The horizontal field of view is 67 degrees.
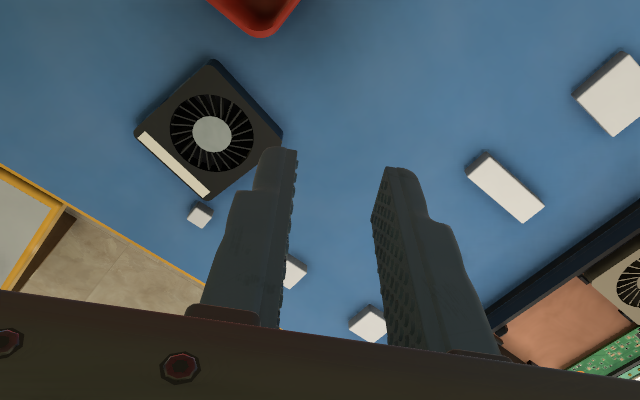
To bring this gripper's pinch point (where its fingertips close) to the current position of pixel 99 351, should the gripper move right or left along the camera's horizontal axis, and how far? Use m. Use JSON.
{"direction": "left", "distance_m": 0.031}

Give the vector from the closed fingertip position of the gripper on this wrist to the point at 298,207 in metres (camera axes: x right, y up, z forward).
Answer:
(-0.017, -0.009, 0.128)

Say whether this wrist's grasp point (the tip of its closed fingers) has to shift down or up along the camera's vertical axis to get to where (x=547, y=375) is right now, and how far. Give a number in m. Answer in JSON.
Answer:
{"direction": "down", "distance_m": 0.029}

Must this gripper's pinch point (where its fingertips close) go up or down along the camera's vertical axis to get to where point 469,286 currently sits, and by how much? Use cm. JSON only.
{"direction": "down", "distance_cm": 2.3}

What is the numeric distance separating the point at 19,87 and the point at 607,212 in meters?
0.328

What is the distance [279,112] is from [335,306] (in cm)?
14.0

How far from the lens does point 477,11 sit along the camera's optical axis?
8.80 inches

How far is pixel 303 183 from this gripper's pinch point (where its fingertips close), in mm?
121

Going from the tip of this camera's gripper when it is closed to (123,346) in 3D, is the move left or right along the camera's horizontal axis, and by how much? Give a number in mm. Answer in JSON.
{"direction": "left", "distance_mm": 29}

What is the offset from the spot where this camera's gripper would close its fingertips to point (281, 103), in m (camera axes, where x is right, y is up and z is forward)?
(-0.025, 0.045, 0.095)

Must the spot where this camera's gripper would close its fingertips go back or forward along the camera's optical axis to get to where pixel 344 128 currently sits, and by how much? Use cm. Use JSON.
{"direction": "forward", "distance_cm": 10.2}

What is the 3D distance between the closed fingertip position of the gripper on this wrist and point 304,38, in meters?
0.108

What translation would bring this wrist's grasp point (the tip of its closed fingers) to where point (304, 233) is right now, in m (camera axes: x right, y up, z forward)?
(-0.014, -0.025, 0.138)

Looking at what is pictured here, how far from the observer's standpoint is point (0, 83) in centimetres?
24.5

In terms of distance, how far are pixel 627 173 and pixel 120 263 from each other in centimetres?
129.8

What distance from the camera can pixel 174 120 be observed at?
0.811ft

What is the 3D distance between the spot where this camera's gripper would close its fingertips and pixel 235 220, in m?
0.052

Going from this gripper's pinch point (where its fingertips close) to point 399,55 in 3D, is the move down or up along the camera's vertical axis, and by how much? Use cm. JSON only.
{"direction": "up", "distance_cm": 6.6}

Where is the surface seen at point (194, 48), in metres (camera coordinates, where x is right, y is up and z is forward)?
(-0.061, 0.074, 0.234)

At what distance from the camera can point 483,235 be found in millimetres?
289
